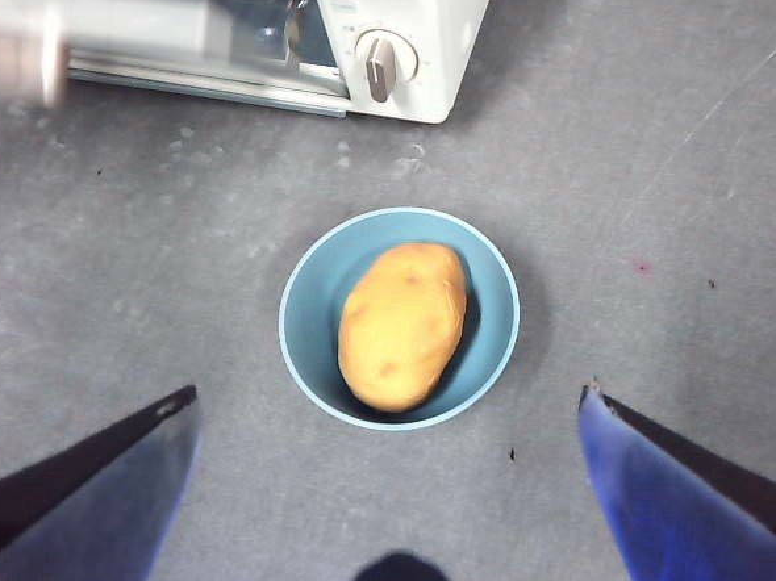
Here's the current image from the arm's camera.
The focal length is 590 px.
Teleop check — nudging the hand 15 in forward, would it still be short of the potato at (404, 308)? no
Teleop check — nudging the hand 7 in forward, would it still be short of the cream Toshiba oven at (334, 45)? yes
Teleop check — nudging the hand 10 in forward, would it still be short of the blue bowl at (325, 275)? no
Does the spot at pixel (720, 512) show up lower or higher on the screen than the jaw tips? lower
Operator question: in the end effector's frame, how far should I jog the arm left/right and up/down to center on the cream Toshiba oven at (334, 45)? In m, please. left 0.031 m, up 0.079 m
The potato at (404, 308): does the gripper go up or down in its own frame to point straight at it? down
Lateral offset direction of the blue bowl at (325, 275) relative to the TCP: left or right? left
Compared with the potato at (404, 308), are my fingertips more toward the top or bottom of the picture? bottom
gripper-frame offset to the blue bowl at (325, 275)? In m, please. left 0.036 m, down 0.041 m, forward 0.194 m
